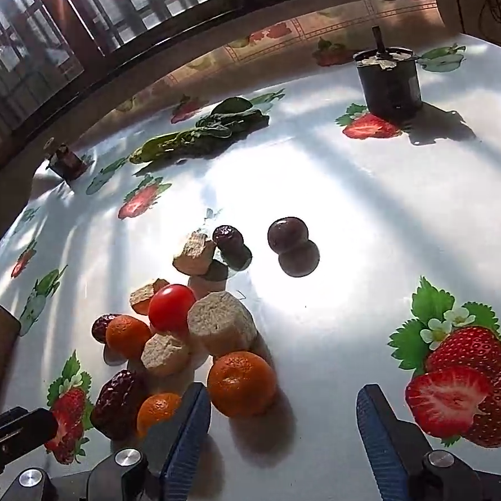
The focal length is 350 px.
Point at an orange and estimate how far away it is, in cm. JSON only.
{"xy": [242, 383], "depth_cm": 15.3}
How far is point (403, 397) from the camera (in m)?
0.146
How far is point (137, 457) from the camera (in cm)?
7.6
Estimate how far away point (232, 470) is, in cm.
15.3
